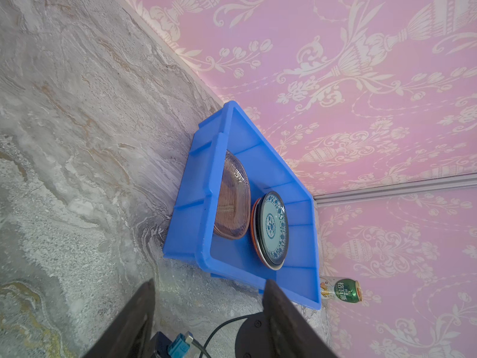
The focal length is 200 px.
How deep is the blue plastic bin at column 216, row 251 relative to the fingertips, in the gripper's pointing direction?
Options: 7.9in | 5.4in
7.9in
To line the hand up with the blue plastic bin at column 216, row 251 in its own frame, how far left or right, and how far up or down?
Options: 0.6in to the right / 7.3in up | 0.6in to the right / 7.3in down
0.6in to the right / 7.3in down
